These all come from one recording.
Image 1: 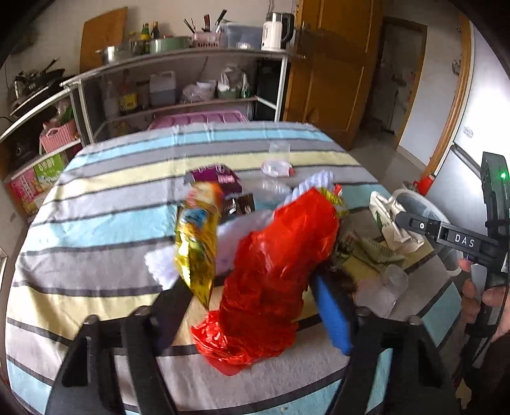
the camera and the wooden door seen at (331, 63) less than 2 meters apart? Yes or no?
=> yes
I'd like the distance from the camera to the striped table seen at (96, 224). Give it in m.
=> It's about 0.176 meters away.
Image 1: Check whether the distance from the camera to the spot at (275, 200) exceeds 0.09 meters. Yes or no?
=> yes
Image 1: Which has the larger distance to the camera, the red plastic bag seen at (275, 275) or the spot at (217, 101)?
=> I'd go with the spot at (217, 101).
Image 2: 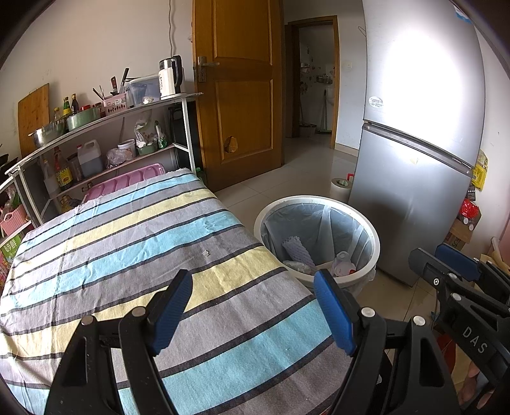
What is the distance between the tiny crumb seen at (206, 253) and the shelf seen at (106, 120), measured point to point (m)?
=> Roughly 0.956 meters in a straight line.
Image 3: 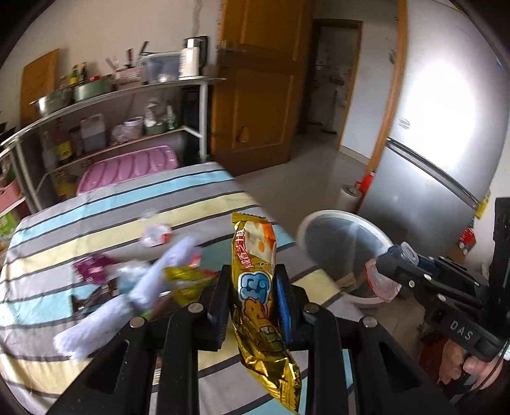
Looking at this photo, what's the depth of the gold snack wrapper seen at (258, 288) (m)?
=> 0.098 meters, roughly.
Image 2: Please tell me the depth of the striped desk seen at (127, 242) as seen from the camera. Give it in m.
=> It's roughly 0.270 meters from the lens.
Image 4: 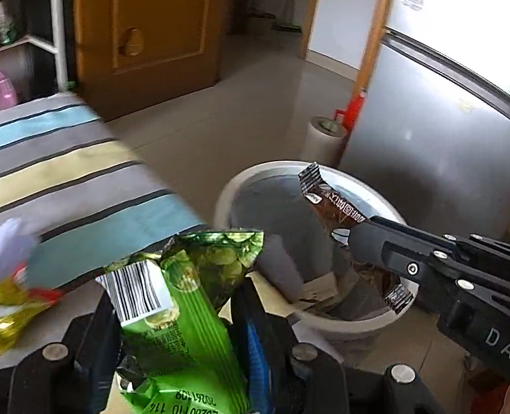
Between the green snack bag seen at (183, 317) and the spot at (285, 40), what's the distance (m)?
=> My estimate is 3.306 meters.
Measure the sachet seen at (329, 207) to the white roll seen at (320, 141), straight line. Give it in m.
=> Around 0.890 meters.
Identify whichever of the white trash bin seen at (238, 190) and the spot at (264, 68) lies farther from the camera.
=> It's the spot at (264, 68).
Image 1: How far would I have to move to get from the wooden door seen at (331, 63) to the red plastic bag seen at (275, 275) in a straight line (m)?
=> My estimate is 1.421 meters.
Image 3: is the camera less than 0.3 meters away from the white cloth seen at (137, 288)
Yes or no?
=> yes
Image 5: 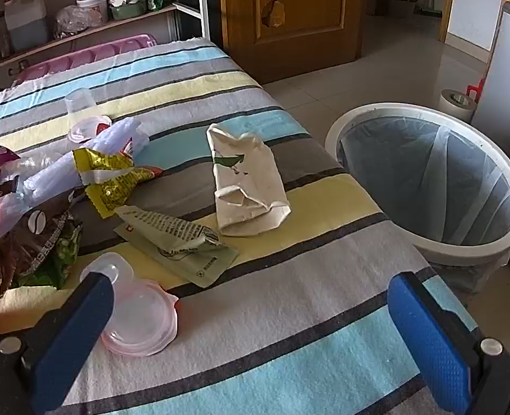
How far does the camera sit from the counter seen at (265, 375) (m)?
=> I'd say 0.144 meters.
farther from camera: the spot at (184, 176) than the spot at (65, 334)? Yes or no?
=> yes
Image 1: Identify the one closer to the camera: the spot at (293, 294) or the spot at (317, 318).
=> the spot at (293, 294)
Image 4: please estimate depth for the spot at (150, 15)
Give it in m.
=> The spot at (150, 15) sits about 1.150 meters away.
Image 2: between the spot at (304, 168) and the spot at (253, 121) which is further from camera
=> The more distant is the spot at (304, 168).
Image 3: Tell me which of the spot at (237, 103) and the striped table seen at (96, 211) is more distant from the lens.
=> The spot at (237, 103), by depth.
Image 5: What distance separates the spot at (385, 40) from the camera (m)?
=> About 1.935 meters.
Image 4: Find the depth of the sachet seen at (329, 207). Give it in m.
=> It's about 0.175 meters away.
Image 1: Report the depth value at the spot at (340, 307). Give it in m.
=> The depth is 0.073 meters.
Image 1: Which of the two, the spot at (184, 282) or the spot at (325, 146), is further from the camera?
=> the spot at (325, 146)
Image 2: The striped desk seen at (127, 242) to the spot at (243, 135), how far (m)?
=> approx 1.289 meters
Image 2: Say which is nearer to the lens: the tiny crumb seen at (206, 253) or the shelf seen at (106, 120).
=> Closer: the tiny crumb
